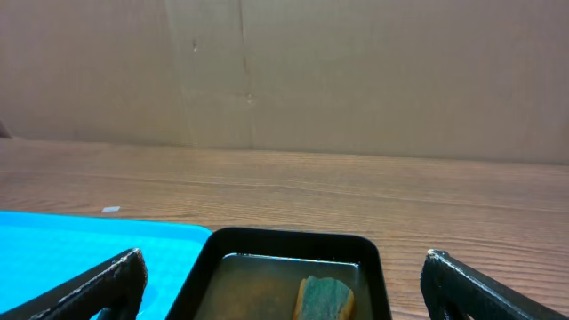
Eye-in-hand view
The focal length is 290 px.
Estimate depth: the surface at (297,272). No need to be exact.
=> 13 in
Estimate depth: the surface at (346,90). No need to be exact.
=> 22 in
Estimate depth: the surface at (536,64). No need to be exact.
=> 19 in
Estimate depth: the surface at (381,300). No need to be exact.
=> 10 in
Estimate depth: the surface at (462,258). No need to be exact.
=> 13 in
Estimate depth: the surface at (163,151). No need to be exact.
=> 26 in
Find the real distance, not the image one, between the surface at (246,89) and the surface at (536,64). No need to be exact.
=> 20 in
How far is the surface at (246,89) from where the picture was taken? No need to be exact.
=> 24 in
